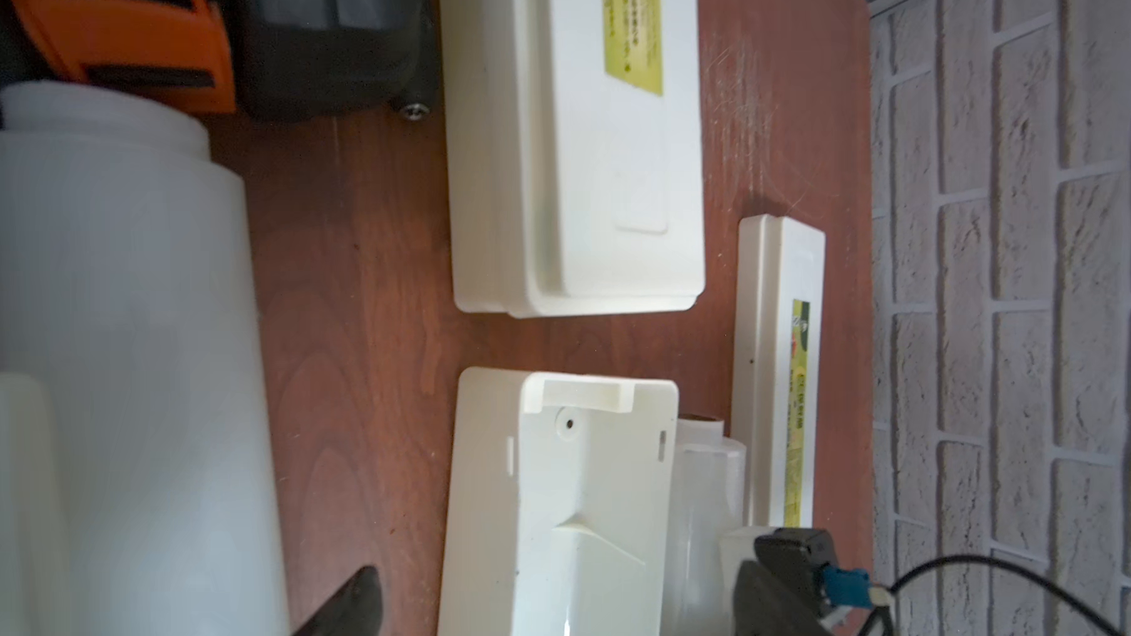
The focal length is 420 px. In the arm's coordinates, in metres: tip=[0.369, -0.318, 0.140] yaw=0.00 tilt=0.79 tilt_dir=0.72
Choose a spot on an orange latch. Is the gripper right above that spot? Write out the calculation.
Orange latch: pixel (147, 48)
Going straight down, the gripper lands at: (404, 458)
Offset right in the image ≈ -0.076 m
Offset up in the image ≈ 0.114 m
Image right, in the arm's axes = (cos(yaw), sin(yaw)) = (cos(0.00), sin(0.00)) = (1.000, 0.000)
Image up, in the arm's axes = (-sin(yaw), cos(yaw)) = (0.000, 1.000)
Move = offset right · image right + offset up · image up = -0.076 · (1.000, 0.000) + 0.114 · (0.000, 1.000) = (-0.076, 0.114) m
New position = tip + move = (0.369, -0.318) + (-0.076, 0.114) = (0.293, -0.204) m
Distance to move = √((-0.076)² + 0.114²) = 0.137 m
Lined up (within 0.02 m)? 0.137 ≥ 0.02, so no
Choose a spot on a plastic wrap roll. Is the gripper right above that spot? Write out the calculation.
Plastic wrap roll: pixel (109, 238)
Going straight down, the gripper lands at: (404, 458)
Offset right in the image ≈ -0.084 m
Offset up in the image ≈ 0.072 m
Image right, in the arm's axes = (cos(yaw), sin(yaw)) = (cos(0.00), sin(0.00)) = (1.000, 0.000)
Image up, in the arm's axes = (-sin(yaw), cos(yaw)) = (0.000, 1.000)
Move = offset right · image right + offset up · image up = -0.084 · (1.000, 0.000) + 0.072 · (0.000, 1.000) = (-0.084, 0.072) m
New position = tip + move = (0.369, -0.318) + (-0.084, 0.072) = (0.285, -0.246) m
Distance to move = √((-0.084)² + 0.072²) = 0.111 m
Lined up (within 0.02 m)? 0.111 ≥ 0.02, so no
